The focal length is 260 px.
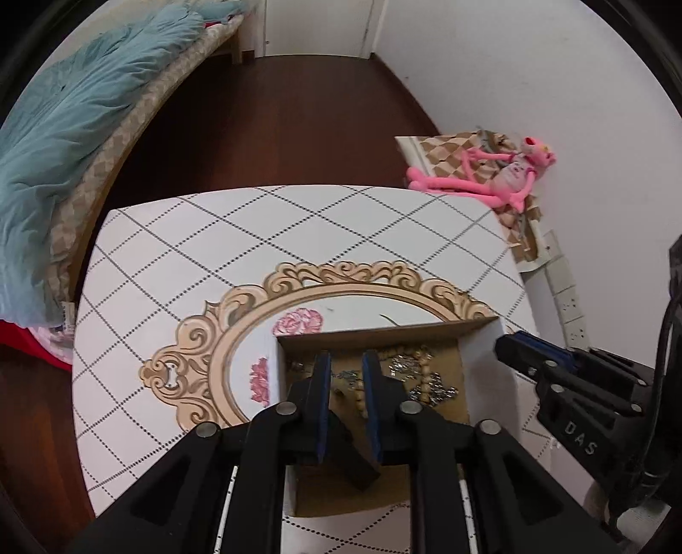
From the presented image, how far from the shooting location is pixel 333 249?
0.883 ft

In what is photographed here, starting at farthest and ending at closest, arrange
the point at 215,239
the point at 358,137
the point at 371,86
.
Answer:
1. the point at 371,86
2. the point at 358,137
3. the point at 215,239

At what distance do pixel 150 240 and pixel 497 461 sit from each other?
341mm

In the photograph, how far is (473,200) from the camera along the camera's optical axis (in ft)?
1.110

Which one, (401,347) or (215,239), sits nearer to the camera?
(401,347)

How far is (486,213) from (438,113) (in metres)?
1.038

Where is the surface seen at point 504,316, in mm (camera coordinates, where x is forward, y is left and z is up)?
(271, -194, -32)

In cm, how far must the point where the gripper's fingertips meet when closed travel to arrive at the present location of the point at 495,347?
11.0

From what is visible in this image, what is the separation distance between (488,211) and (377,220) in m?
0.187

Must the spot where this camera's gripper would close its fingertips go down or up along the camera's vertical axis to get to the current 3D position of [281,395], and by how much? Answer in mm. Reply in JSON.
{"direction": "down", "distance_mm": 31}

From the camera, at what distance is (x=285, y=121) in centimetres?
103.1

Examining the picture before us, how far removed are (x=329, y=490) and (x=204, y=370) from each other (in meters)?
0.147

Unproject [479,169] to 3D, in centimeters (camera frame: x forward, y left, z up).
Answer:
(71.4, -45.1, 39.5)

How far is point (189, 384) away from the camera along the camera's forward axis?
19.6cm

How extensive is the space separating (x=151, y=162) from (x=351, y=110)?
1.021 m

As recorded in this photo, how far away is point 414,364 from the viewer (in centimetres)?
23.1

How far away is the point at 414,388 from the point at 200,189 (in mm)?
953

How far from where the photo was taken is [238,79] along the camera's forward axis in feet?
3.928

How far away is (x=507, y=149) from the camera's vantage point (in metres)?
0.635

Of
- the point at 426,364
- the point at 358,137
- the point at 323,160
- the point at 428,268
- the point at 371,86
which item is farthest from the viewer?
the point at 371,86

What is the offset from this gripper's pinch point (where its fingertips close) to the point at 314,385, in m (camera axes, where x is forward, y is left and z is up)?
(-0.038, 0.010, -0.001)

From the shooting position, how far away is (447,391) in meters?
0.223

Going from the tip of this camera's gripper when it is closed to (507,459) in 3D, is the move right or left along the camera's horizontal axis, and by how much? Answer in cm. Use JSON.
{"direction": "right", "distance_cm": 4.5}

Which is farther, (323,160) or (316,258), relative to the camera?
(323,160)

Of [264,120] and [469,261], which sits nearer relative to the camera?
[469,261]

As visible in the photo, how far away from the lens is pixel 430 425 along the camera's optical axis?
66 millimetres

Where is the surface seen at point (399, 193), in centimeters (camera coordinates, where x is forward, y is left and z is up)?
(31.5, -7.2, 12.4)
